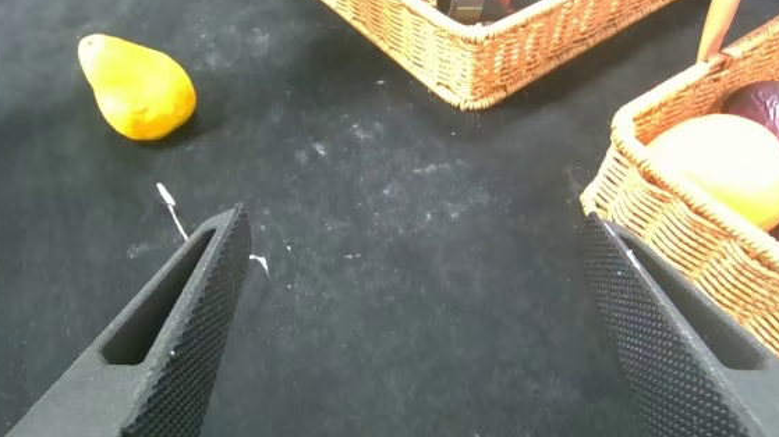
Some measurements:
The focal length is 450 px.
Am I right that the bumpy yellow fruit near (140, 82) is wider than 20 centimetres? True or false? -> False.
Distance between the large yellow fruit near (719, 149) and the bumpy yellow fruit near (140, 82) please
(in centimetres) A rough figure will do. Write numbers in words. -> Thirty-eight centimetres.
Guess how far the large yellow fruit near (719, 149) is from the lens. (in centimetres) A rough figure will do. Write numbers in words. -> Twenty-two centimetres.
